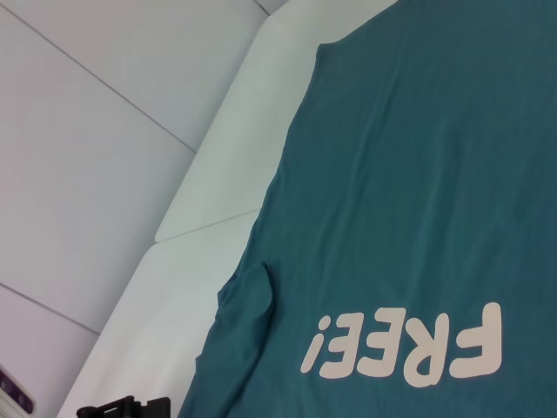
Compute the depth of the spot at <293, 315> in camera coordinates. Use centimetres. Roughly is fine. 48
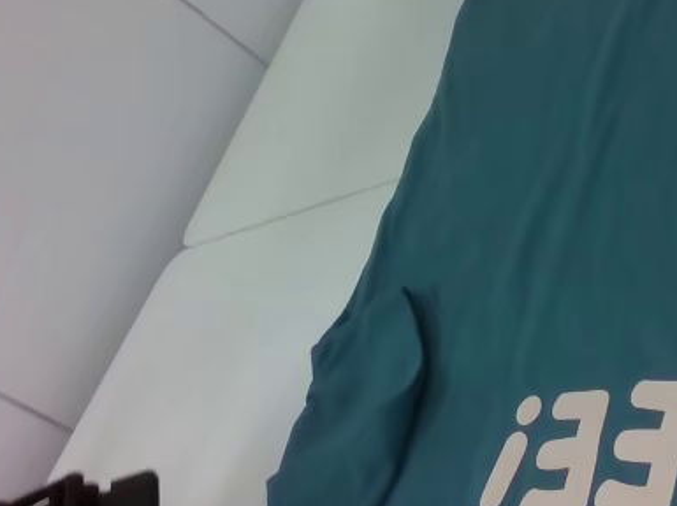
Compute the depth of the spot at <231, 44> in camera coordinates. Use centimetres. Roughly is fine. 102
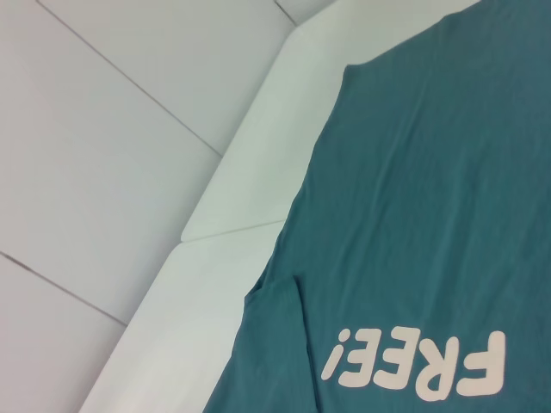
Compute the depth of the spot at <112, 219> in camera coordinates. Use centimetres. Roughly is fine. 94
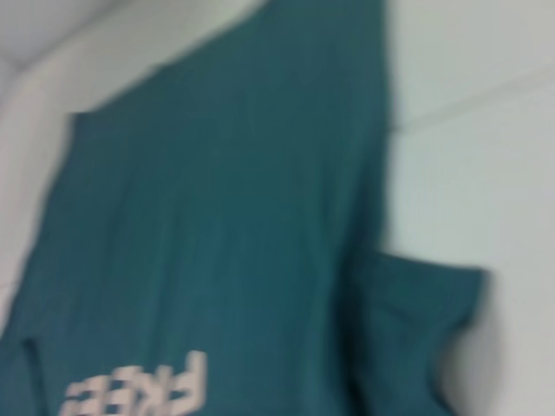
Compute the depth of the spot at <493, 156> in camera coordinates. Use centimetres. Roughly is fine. 34
